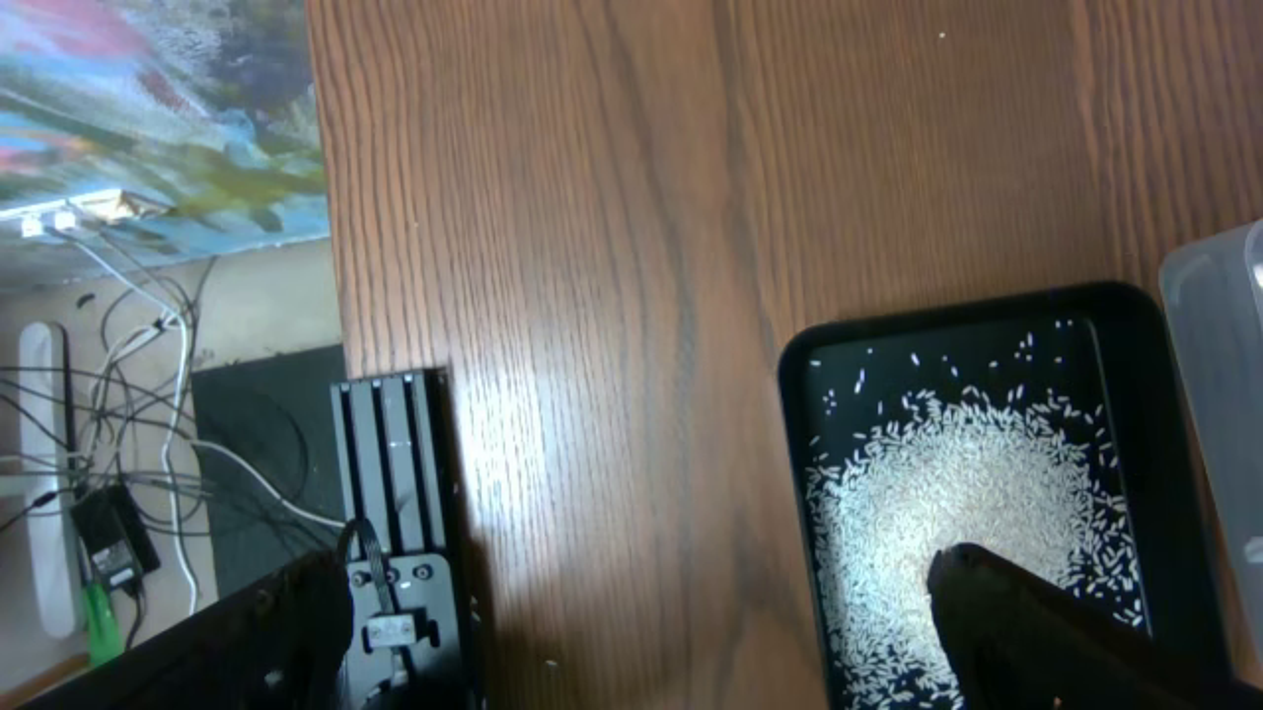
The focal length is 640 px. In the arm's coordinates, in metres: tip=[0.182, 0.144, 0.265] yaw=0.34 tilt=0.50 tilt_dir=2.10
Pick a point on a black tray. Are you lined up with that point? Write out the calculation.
Black tray: pixel (1098, 322)
Where the gripper would land: (682, 433)
Offset right in the image ~ 0.220 m
Offset up in the image ~ 0.063 m
Image right, in the arm's axes = (cos(yaw), sin(yaw)) = (cos(0.34), sin(0.34)) = (0.943, 0.333)
Image up, in the arm's axes = (-sin(yaw), cos(yaw)) = (-0.333, 0.943)
Move = offset right * image right + offset up * image up = 0.220 * (0.943, 0.333) + 0.063 * (-0.333, 0.943) = (0.186, 0.133) m
Target = tip + move = (0.182, 0.144) + (0.186, 0.133) = (0.368, 0.277) m
Distance to move = sqrt(0.186**2 + 0.133**2) = 0.229 m
Lined up (within 0.02 m)? 0.229 >= 0.02, so no
